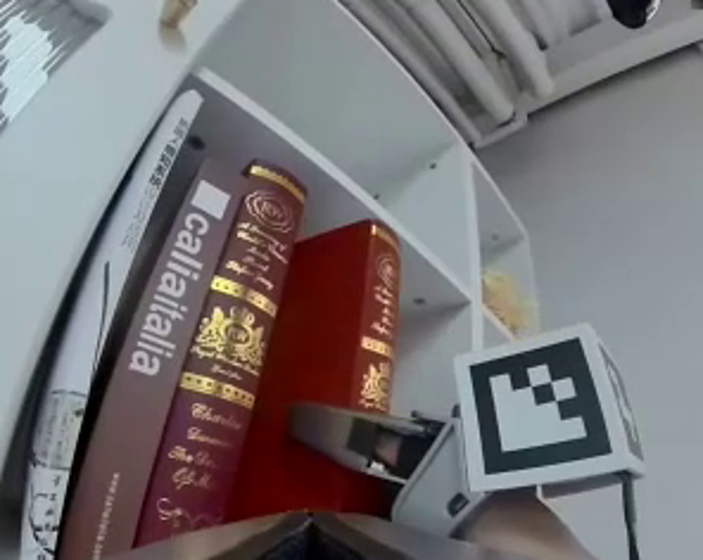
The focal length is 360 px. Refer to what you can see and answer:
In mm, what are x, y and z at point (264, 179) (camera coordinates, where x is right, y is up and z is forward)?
(-60, 72, 247)

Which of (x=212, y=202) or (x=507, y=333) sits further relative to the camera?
(x=507, y=333)

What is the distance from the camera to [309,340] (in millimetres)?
260

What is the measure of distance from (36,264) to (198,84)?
7.01 inches

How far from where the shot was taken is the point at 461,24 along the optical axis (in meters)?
1.268

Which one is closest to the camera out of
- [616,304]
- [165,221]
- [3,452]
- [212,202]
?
[3,452]

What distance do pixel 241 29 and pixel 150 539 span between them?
60.3 cm

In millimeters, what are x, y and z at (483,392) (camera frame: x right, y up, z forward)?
(60, -49, 153)

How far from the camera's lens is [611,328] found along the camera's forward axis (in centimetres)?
85.0

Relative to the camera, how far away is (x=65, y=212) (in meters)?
0.128

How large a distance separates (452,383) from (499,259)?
0.460 meters

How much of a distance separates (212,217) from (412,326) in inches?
13.76

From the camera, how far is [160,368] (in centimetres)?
15.3

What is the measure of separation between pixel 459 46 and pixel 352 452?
1.196 meters

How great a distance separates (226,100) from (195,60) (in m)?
0.038

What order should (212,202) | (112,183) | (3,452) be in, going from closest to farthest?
(3,452)
(112,183)
(212,202)

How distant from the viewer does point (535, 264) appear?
3.596 feet

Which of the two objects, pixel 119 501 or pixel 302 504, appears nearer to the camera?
pixel 119 501

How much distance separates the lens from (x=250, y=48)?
1.622ft

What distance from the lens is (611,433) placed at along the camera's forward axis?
12.0 cm

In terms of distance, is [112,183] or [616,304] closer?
[112,183]

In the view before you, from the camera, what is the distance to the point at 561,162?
1.195 meters

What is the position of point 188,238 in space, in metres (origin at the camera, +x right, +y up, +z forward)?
(-0.089, 0.025, 0.186)
